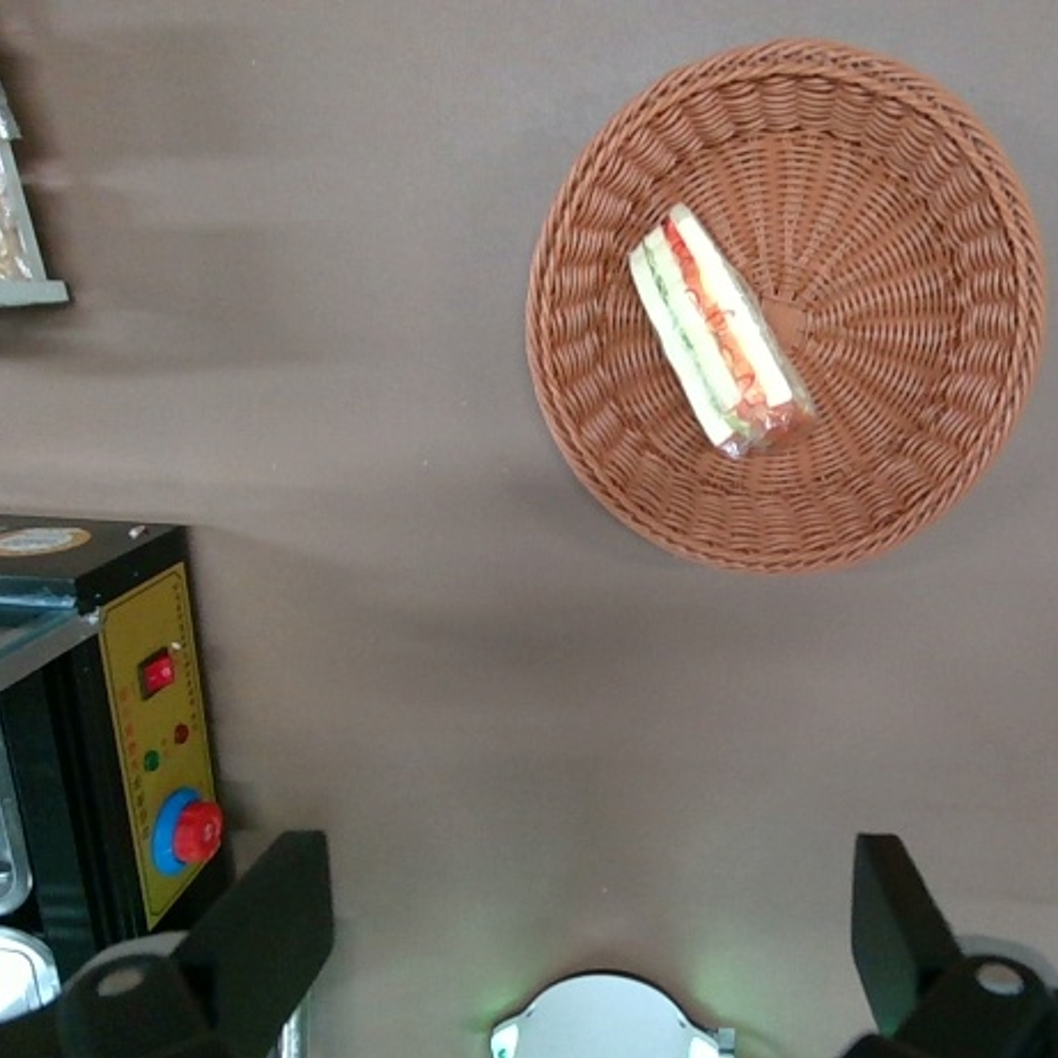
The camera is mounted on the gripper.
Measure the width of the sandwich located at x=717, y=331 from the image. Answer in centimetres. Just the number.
5.4
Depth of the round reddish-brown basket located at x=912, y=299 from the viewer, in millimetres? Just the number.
534
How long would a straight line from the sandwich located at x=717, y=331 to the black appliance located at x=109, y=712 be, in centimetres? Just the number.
42.6
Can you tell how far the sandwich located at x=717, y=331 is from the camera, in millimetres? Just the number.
468
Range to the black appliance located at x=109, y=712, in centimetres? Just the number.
53.5
